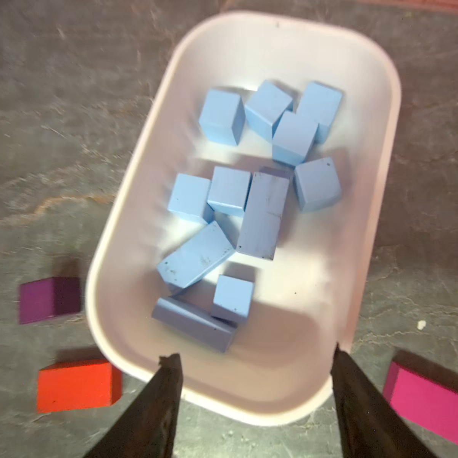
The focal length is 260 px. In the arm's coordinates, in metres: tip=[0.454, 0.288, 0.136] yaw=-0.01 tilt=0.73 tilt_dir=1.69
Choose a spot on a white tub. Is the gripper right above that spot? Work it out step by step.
White tub: pixel (360, 237)
Going straight down, the gripper lands at: (272, 331)
Offset right in the image: about 0.058 m
Offset up in the image: about 0.058 m
Image right, in the arm's axes = (cos(yaw), sin(yaw)) = (cos(-0.01), sin(-0.01)) = (1.000, -0.010)
Image up, in the arm's axes = (-sin(yaw), cos(yaw)) = (0.010, 1.000)
Move = offset right * image right + offset up * image up = 0.058 * (1.000, -0.010) + 0.058 * (0.010, 1.000) = (0.059, 0.057) m
Goal = tip + move = (0.454, 0.288) + (0.059, 0.057) = (0.513, 0.345) m
Length of the move = sqrt(0.059^2 + 0.057^2) = 0.082 m
Lined up (within 0.02 m)? 0.082 >= 0.02, so no
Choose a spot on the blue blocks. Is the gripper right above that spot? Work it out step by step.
Blue blocks: pixel (229, 190)
Going straight down, the gripper lands at: (272, 331)
Offset right in the image: about -0.030 m
Offset up in the image: about 0.100 m
Image right, in the arm's axes = (cos(yaw), sin(yaw)) = (cos(-0.01), sin(-0.01)) = (1.000, -0.010)
Image up, in the arm's axes = (-sin(yaw), cos(yaw)) = (0.010, 1.000)
Move = offset right * image right + offset up * image up = -0.030 * (1.000, -0.010) + 0.100 * (0.010, 1.000) = (-0.029, 0.100) m
Goal = tip + move = (0.454, 0.288) + (-0.029, 0.100) = (0.425, 0.388) m
Length of the move = sqrt((-0.029)^2 + 0.100^2) = 0.104 m
Lined up (within 0.02 m)? 0.104 >= 0.02, so no
